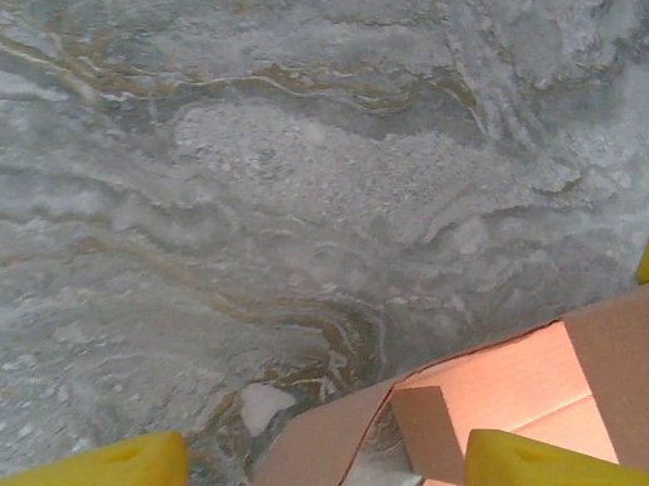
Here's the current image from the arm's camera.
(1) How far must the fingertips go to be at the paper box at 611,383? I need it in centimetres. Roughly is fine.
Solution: 7 cm
